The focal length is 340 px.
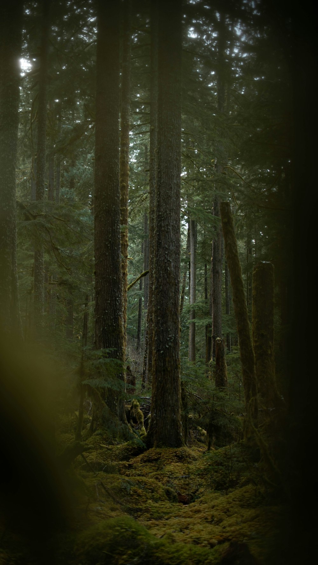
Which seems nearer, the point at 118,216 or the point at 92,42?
the point at 118,216

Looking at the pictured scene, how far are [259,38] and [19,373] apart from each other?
332cm

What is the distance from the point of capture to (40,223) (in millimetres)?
9836

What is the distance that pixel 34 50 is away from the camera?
11945 millimetres

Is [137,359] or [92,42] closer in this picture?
[92,42]

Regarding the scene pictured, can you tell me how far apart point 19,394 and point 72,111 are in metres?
10.4

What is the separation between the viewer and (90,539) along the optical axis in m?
2.24

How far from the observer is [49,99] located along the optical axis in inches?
475

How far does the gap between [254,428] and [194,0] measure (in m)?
4.85

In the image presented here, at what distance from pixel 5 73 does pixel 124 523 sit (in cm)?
810

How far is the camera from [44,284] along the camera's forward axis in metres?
14.6

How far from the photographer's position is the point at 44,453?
2783 mm

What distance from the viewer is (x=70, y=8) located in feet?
27.1

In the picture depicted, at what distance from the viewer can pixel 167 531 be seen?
279cm

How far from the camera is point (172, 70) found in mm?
7406

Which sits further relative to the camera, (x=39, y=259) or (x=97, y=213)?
(x=39, y=259)

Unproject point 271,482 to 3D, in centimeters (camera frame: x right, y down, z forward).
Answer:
(86, 153, 260)

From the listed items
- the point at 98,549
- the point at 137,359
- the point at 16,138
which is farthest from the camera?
the point at 137,359

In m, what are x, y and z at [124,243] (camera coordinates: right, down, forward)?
(-1.02, -1.18, 10.20)

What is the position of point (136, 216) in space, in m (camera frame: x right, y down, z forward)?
(-1.00, -2.97, 15.20)

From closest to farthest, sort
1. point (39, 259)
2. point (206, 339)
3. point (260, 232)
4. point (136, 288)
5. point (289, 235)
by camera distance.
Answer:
point (289, 235), point (260, 232), point (39, 259), point (206, 339), point (136, 288)

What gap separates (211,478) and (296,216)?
4053 millimetres

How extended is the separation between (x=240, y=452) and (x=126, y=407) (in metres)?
7.51
